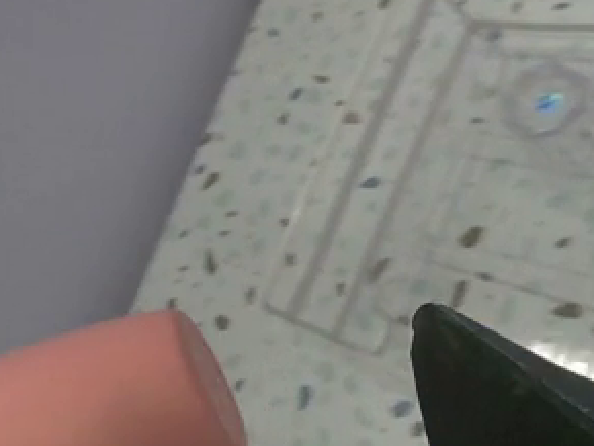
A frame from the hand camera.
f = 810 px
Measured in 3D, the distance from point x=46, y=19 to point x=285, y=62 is 238 mm.
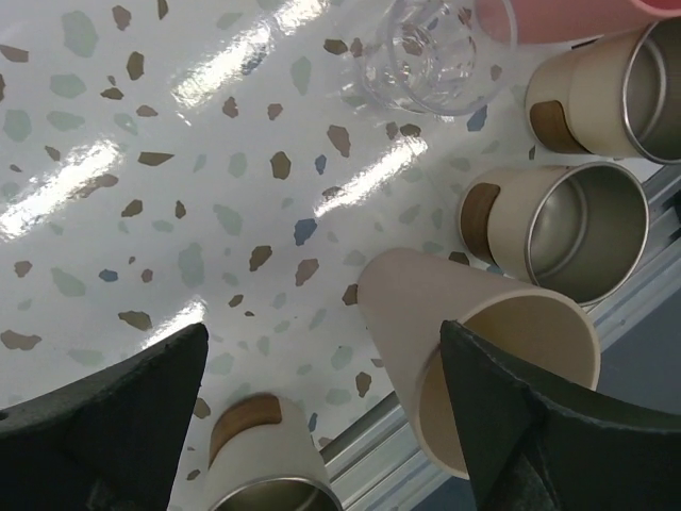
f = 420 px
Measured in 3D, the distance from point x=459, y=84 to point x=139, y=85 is 185 mm.
